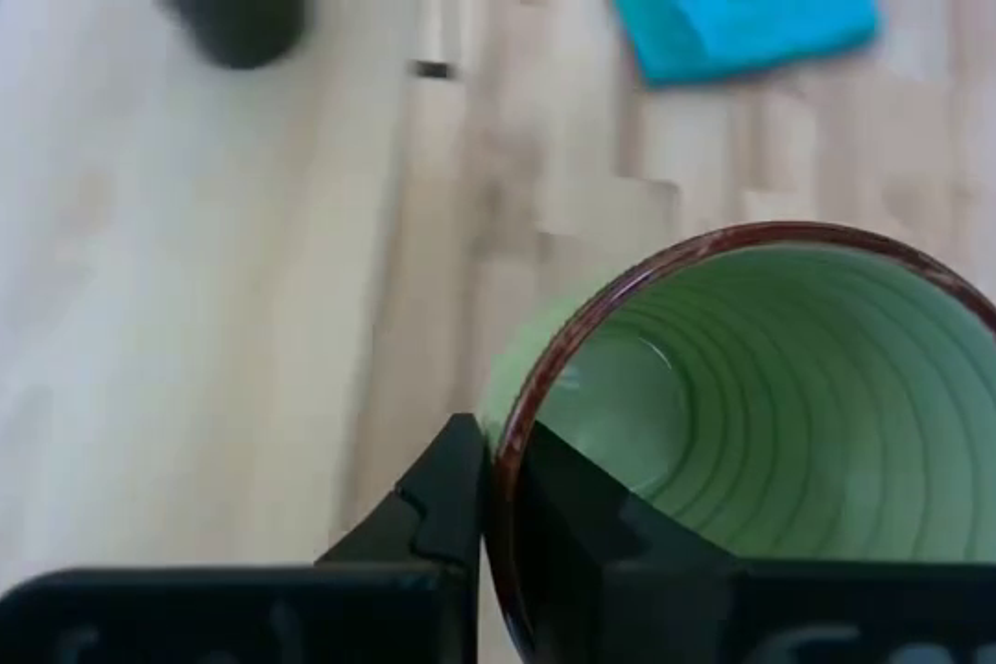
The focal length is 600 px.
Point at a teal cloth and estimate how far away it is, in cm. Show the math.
Location: (703, 39)
Edge pixels: (635, 41), (865, 41)
Size in pixels = 865 - 635 = 230 px
True size: about 15.8 cm
Distance from the camera = focal length * true size / size in pixels = 600 * 15.8 / 230 = 41.2 cm
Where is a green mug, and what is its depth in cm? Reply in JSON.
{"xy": [777, 379], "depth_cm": 13.0}
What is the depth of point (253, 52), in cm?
24.5
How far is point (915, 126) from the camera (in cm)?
39.2
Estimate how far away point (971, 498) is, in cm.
10.1
